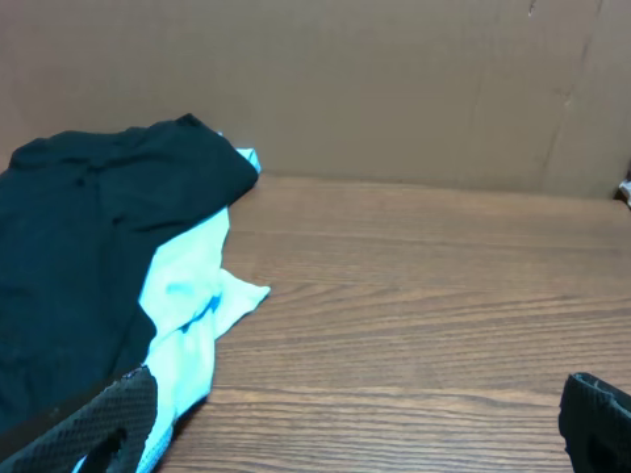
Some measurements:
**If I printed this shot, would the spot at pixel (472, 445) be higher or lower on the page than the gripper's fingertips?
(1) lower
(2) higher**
1

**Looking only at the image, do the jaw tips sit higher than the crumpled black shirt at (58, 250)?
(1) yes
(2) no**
2

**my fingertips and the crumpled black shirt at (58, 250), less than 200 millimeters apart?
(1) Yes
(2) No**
2

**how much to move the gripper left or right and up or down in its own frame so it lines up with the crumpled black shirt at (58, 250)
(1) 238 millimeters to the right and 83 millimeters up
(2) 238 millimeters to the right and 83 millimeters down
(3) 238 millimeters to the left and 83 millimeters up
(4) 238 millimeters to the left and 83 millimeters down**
4

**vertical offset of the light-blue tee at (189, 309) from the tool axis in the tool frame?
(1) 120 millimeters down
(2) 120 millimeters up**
1

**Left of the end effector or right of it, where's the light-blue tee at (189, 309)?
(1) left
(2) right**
1

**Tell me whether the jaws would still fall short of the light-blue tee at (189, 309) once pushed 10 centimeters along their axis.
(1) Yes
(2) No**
1

